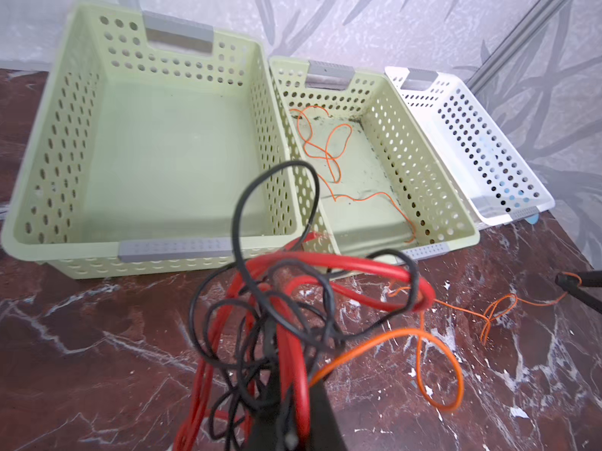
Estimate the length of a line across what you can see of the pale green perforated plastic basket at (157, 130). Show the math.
True span: about 29.8 cm
Edge pixels: (120, 275), (197, 24)
Apparent span = sqrt((197 - 120)^2 + (275 - 24)^2) = 263 px
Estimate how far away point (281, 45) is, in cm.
44.7
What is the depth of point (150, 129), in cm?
32.8
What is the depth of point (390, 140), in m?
0.42
